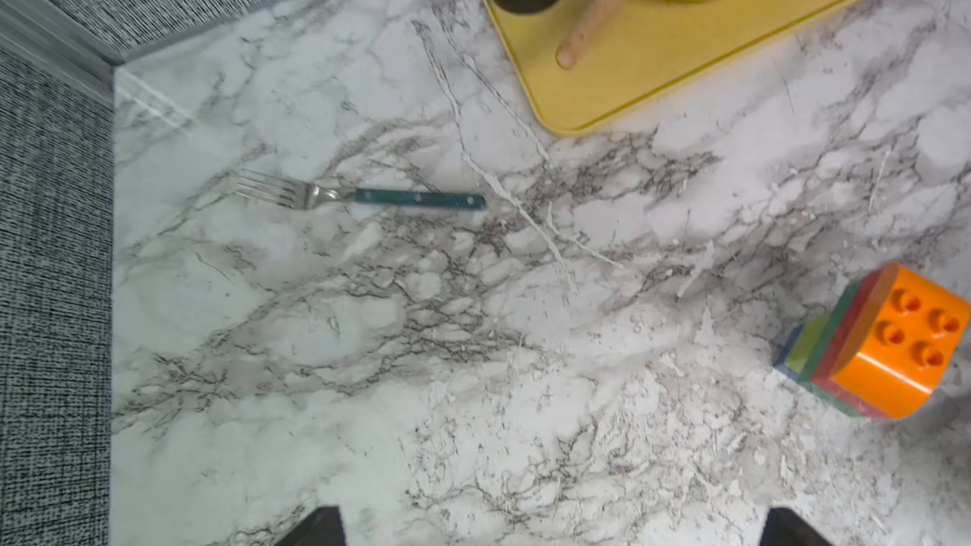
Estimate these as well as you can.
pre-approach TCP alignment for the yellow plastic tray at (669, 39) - 10.6 cm right, 9.7 cm up
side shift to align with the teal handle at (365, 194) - 14.9 cm left
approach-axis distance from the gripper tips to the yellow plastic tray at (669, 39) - 34.9 cm
